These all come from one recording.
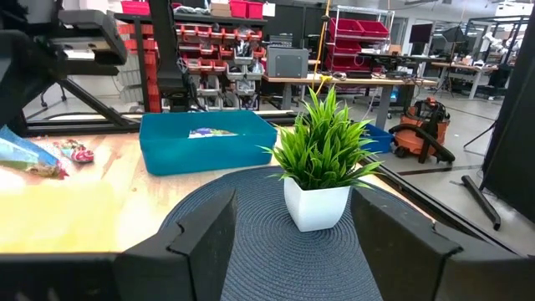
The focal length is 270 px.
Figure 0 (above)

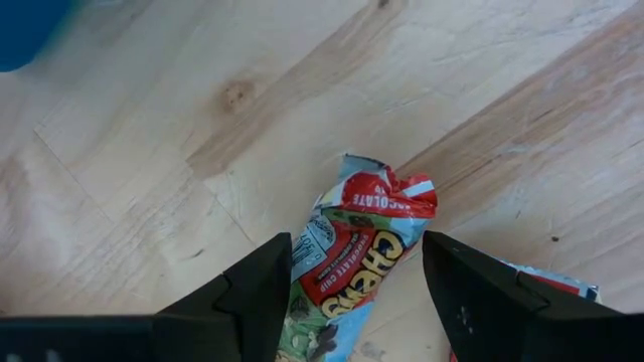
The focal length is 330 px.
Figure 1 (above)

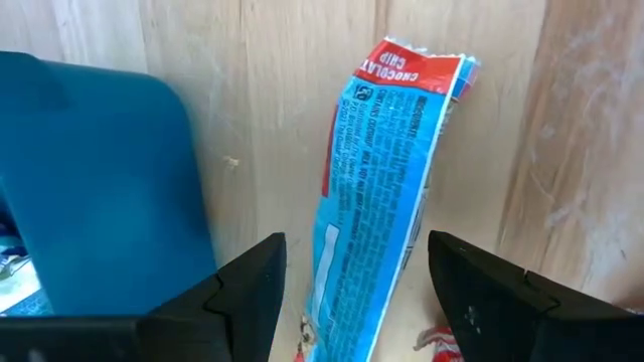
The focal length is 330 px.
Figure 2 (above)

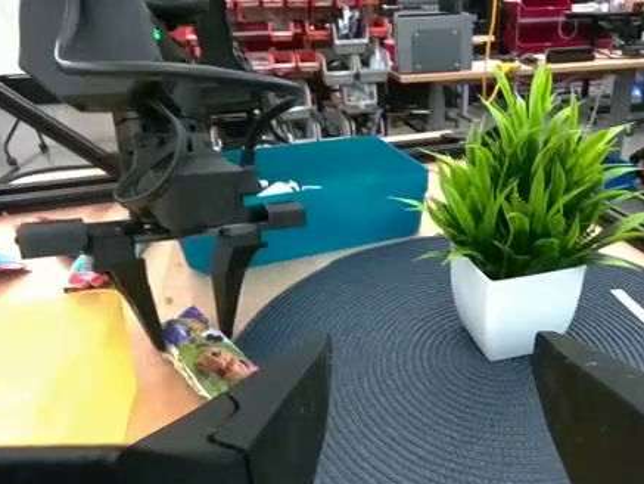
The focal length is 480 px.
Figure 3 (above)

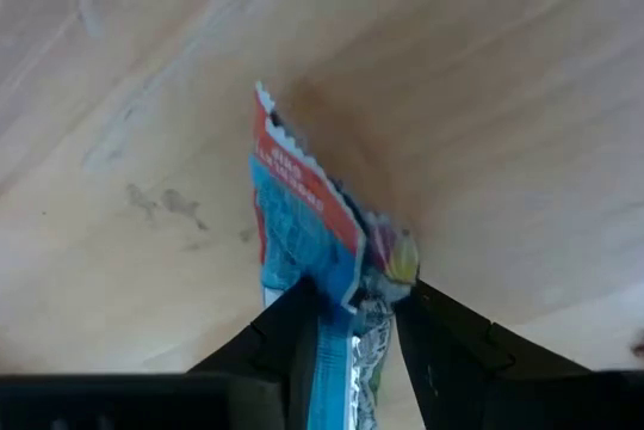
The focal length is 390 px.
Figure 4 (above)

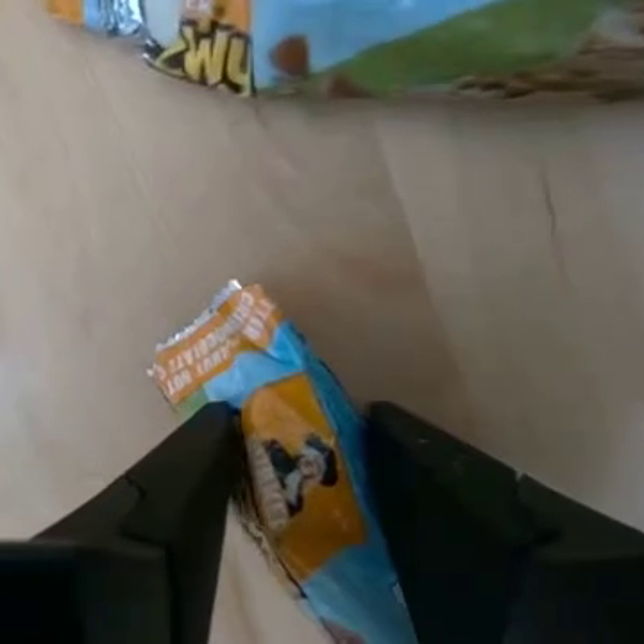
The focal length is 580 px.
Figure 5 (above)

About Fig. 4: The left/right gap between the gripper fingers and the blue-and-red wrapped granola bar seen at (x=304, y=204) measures 0.5 inches to the left.
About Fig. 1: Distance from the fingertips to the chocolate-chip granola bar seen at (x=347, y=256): 0.5 inches.
